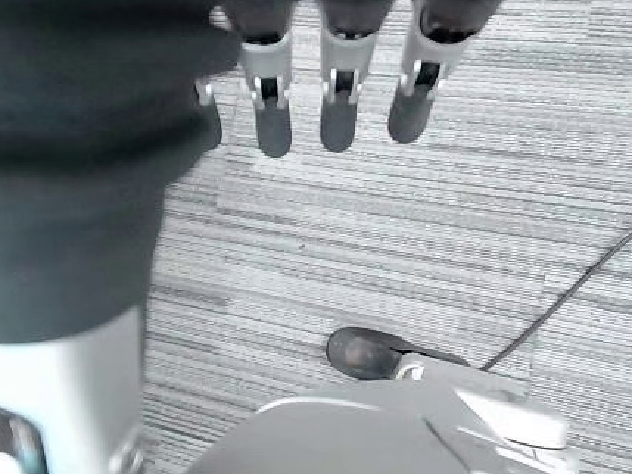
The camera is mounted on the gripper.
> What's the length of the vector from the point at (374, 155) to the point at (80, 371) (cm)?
58.7 centimeters
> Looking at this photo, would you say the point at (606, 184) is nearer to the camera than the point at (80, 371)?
Nope
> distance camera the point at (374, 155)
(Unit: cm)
62.3 centimeters
